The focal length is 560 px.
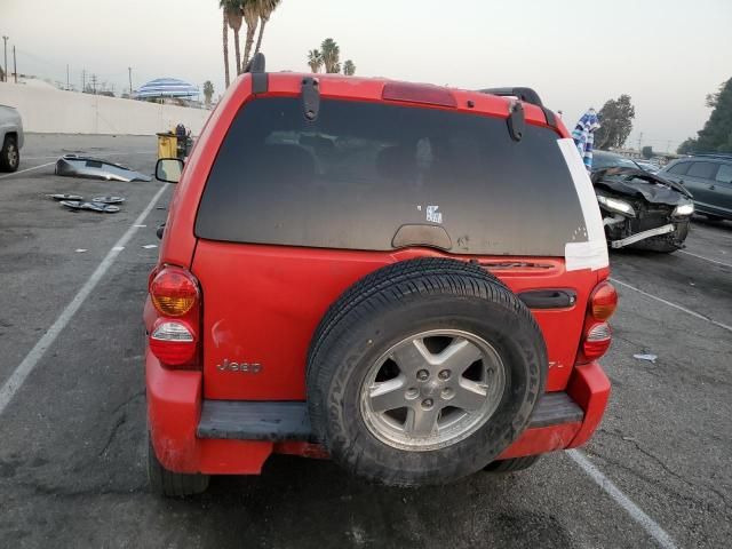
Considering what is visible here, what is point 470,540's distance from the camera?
2520 mm

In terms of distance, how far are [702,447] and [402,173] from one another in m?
2.85

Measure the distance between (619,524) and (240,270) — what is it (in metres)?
2.21

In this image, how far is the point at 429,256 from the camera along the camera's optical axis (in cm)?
222

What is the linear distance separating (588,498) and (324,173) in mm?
2179

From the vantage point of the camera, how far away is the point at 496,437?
2.20 m

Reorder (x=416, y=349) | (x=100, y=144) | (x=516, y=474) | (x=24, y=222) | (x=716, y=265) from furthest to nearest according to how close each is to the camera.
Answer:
(x=100, y=144) > (x=716, y=265) > (x=24, y=222) > (x=516, y=474) > (x=416, y=349)

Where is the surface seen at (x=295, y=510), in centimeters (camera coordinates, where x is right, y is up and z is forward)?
(-33, -110, 261)

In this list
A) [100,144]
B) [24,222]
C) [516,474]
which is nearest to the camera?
[516,474]

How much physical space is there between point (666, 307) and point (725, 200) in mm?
9032

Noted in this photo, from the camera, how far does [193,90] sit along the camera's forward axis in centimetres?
3164

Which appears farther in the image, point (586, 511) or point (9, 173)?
point (9, 173)

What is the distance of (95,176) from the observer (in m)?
13.1

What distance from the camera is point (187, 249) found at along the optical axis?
2.11 metres

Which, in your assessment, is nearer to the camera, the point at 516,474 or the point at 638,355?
the point at 516,474

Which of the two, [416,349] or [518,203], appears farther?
[518,203]

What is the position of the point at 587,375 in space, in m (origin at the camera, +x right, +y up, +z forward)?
(1.02, -0.47, 2.59)

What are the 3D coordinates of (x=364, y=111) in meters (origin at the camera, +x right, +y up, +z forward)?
(-0.01, 0.68, 2.35)

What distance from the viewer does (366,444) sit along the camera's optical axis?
206cm

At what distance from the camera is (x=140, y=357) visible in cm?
407

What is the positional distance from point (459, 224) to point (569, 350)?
31.5 inches

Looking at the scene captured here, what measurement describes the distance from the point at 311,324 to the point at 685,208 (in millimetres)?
9187

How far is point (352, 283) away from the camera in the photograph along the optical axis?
86.0 inches
